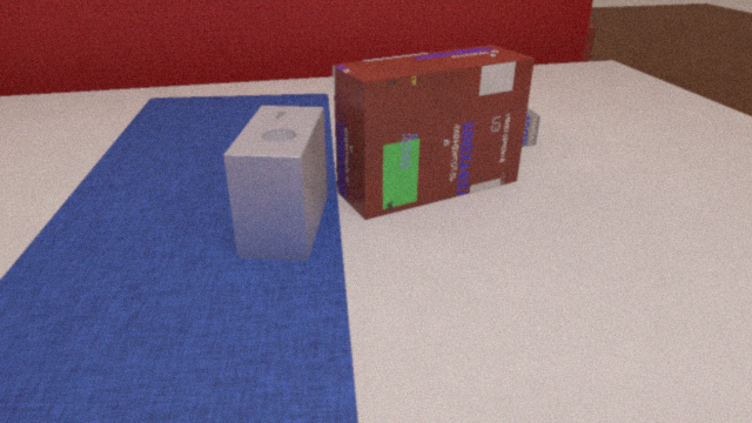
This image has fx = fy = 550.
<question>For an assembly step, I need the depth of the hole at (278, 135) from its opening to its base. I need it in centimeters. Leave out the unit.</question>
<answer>0.8</answer>
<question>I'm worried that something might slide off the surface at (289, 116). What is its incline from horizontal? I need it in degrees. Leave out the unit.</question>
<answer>1</answer>
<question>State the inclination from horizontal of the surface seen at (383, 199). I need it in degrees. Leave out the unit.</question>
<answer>90</answer>
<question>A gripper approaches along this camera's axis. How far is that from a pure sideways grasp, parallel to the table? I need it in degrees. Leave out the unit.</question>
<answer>29</answer>
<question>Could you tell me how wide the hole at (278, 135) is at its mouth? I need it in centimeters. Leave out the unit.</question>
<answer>2.5</answer>
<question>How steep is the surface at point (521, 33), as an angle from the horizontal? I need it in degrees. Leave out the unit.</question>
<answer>90</answer>
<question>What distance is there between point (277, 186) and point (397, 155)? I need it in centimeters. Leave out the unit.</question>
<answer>10.5</answer>
